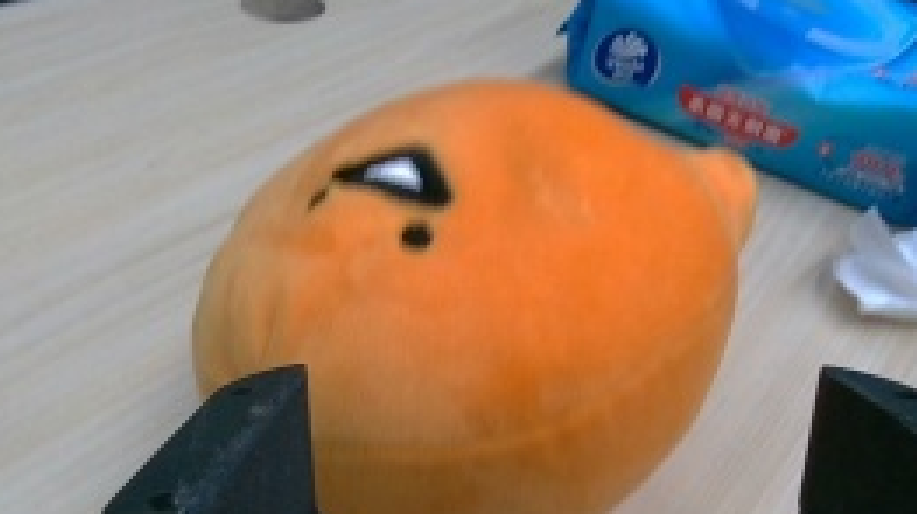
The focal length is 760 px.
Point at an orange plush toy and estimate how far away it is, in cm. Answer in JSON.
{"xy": [481, 257], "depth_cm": 14.4}
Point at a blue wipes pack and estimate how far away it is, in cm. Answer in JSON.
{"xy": [754, 54], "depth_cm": 34.8}
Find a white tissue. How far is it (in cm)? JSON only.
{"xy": [904, 270], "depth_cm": 28.9}
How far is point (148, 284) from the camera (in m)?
0.271
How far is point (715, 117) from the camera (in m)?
0.368
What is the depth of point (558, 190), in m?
0.155
